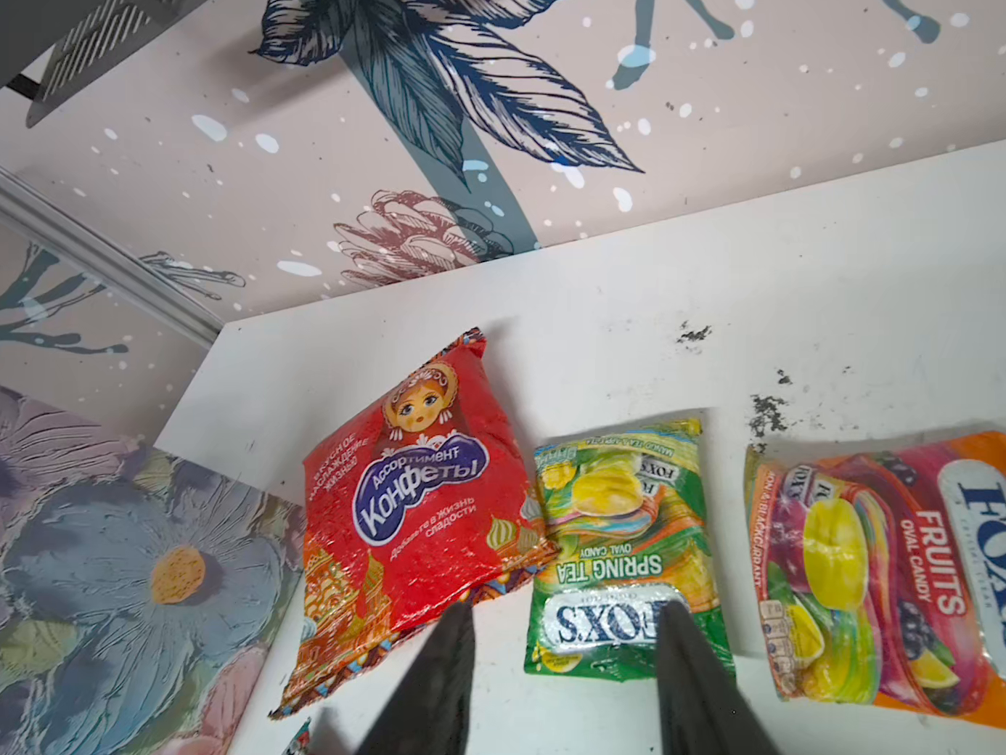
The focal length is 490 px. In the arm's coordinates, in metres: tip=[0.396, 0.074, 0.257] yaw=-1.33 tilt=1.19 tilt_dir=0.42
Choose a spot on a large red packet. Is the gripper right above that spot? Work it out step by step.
Large red packet: pixel (423, 510)
Where the gripper would land: (750, 726)
Error right in the picture ≈ -0.196 m
Error up in the picture ≈ 0.120 m
Picture right, in the arm's axes = (cos(yaw), sin(yaw)) = (cos(-1.33), sin(-1.33)) = (0.238, -0.971)
Picture up, in the arm's axes = (-sin(yaw), cos(yaw)) = (0.971, 0.238)
Move = error right × picture right + error up × picture up = -0.196 × (0.238, -0.971) + 0.120 × (0.971, 0.238) = (0.070, 0.219) m
Target = tip + move = (0.396, 0.074) + (0.070, 0.219) = (0.466, 0.293) m
Distance to move = √(0.070² + 0.219²) = 0.230 m
Lined up (within 0.02 m)? 0.230 ≥ 0.02, so no
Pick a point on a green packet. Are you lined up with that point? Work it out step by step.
Green packet: pixel (617, 483)
Where the gripper would land: (750, 726)
Error right in the picture ≈ -0.054 m
Error up in the picture ≈ 0.127 m
Picture right, in the arm's axes = (cos(yaw), sin(yaw)) = (cos(-1.33), sin(-1.33)) = (0.238, -0.971)
Picture up, in the arm's axes = (-sin(yaw), cos(yaw)) = (0.971, 0.238)
Move = error right × picture right + error up × picture up = -0.054 × (0.238, -0.971) + 0.127 × (0.971, 0.238) = (0.110, 0.083) m
Target = tip + move = (0.396, 0.074) + (0.110, 0.083) = (0.506, 0.157) m
Distance to move = √(0.110² + 0.083²) = 0.138 m
Lined up (within 0.02 m)? 0.138 ≥ 0.02, so no
